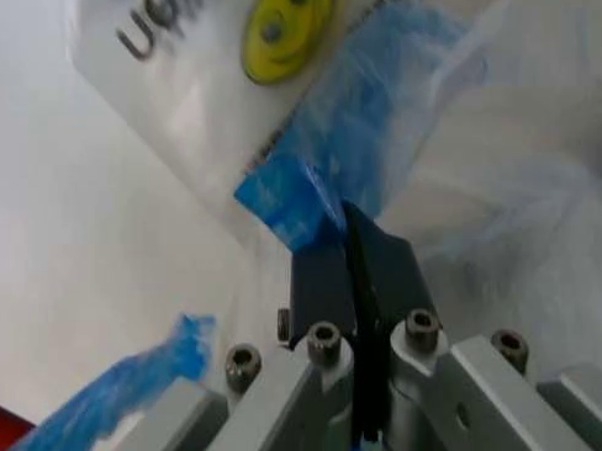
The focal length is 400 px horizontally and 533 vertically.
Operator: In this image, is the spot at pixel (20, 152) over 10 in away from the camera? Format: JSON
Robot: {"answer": true}
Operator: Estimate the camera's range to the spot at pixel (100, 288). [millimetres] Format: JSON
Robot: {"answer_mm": 588}
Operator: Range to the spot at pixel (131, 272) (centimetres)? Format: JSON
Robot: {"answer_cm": 57.2}
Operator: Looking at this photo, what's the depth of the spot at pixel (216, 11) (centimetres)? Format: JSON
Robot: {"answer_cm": 35.4}
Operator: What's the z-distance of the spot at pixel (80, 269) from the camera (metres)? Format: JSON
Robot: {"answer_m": 0.570}
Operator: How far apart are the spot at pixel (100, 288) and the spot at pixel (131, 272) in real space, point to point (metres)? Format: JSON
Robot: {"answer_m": 0.059}
